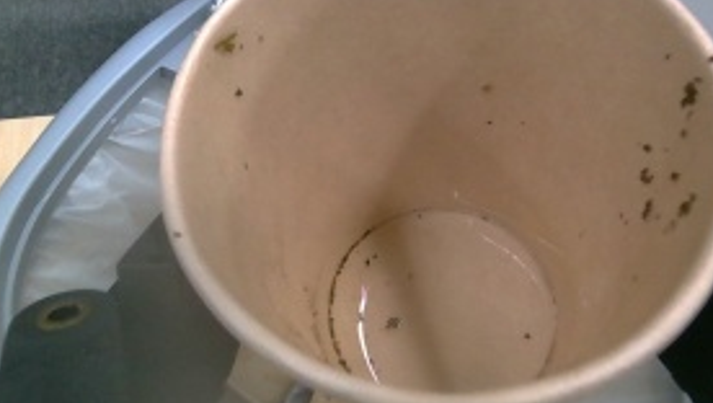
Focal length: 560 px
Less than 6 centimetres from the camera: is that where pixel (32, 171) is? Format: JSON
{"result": false}
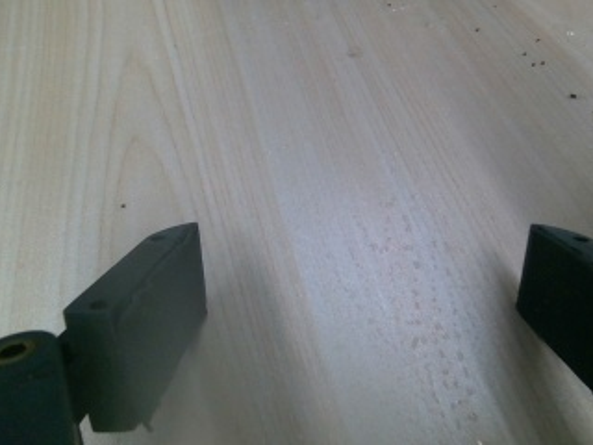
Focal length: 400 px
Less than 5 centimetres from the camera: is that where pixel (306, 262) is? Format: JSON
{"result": false}
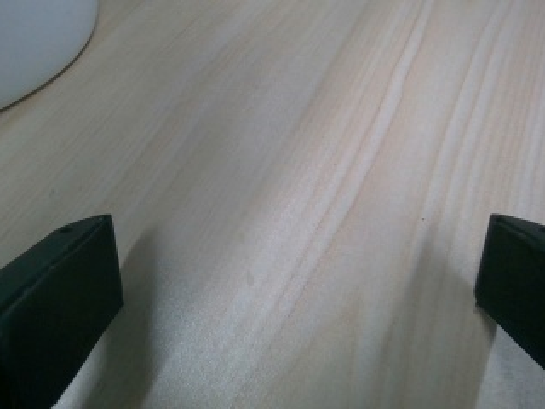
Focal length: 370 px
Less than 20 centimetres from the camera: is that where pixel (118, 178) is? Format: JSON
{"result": true}
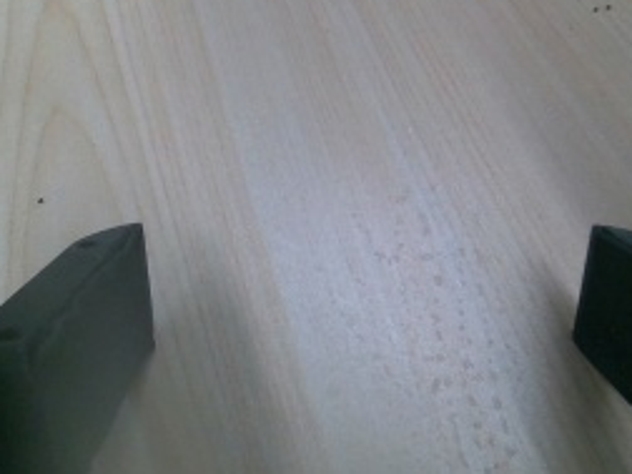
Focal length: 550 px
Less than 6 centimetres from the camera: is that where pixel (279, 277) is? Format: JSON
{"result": false}
